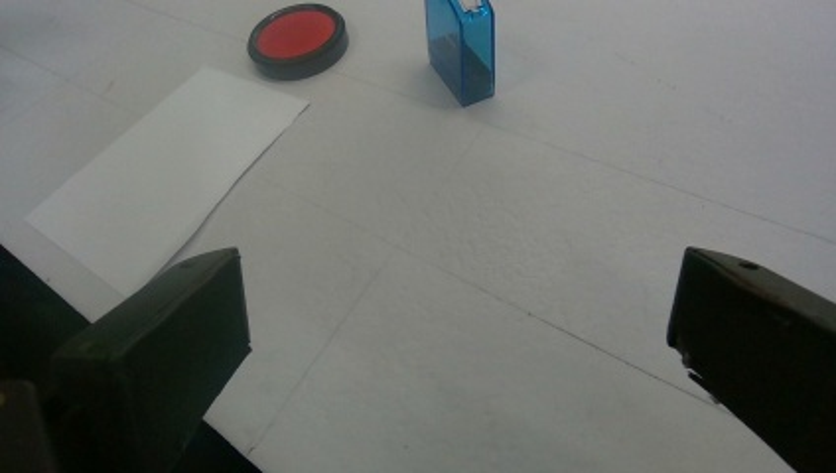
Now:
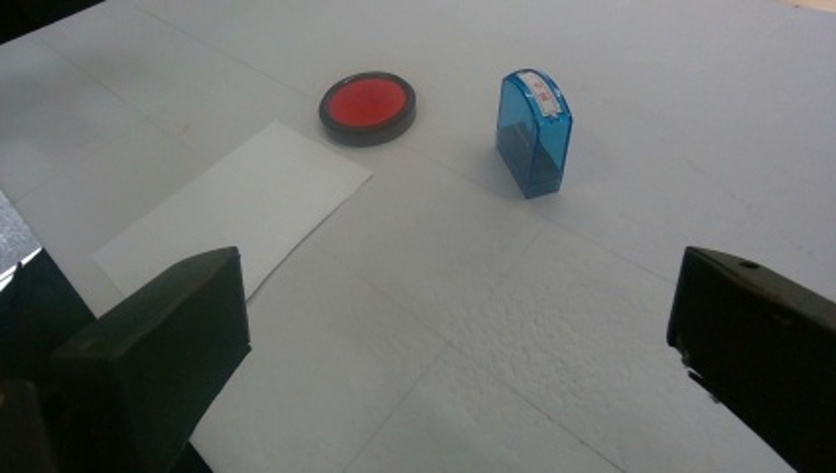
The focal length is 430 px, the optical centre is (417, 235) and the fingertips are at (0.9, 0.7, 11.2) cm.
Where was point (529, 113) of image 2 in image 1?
[451, 12]
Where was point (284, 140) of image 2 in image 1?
[215, 83]
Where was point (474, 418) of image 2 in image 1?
[425, 309]
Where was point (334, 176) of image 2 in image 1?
[269, 110]
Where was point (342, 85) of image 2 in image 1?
[268, 21]
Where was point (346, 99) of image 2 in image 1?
[274, 34]
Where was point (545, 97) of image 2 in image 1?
out of view
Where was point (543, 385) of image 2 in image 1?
[490, 270]
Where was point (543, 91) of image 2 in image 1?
out of view
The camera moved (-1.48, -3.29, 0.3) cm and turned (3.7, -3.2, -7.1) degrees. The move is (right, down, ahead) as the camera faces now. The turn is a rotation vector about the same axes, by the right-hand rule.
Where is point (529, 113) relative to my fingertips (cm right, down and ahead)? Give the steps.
Match in image 1: (451, 12)
Lens distortion: small
Without the rotation = (451, 12) rotated by (-3.7, 3.2, 7.1) degrees = (499, 52)
Shift in y = 52 - 113 = -61 px
Pixels from centre = 52 - 235 = -183 px
Depth = (focal length · move down - pixels from centre · move ahead) / shift = (430 · (-3.29) - (-183) · 0.3) / (-61) = (-1414.7 - (-54.9)) / (-61) = -1359.8 / (-61) = 22.3 cm
Right of the camera = (x - centre x) · depth / focal length = (529 - 417) · 22.3 / 430 = 5.8 cm
Down from the camera = (y - centre y) · depth / focal length = (113 - 235) · 22.3 / 430 = -6.3 cm
Offset = (right, down, depth) - fingertips = (5.8, -6.3, 22.3) - (0.9, 0.7, 11.2) = (4.9, -7.0, 11.1) cm
Between the fingers? no
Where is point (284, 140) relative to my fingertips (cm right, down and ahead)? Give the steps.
Match in image 1: (215, 83)
Lens distortion: small
Without the rotation = (215, 83) rotated by (-3.7, 3.2, 7.1) degrees = (265, 95)
Shift in y = 95 - 140 = -45 px
Pixels from centre = 95 - 235 = -140 px
Depth = (focal length · move down - pixels from centre · move ahead) / shift = (430 · (-3.29) - (-140) · 0.3) / (-45) = (-1414.7 - (-42)) / (-45) = -1372.7 / (-45) = 30.5 cm
Right of the camera = (x - centre x) · depth / focal length = (284 - 417) · 30.5 / 430 = -9.4 cm
Down from the camera = (y - centre y) · depth / focal length = (140 - 235) · 30.5 / 430 = -6.7 cm
Offset = (right, down, depth) - fingertips = (-9.4, -6.7, 30.5) - (0.9, 0.7, 11.2) = (-10.3, -7.4, 19.3) cm
Between the fingers? no
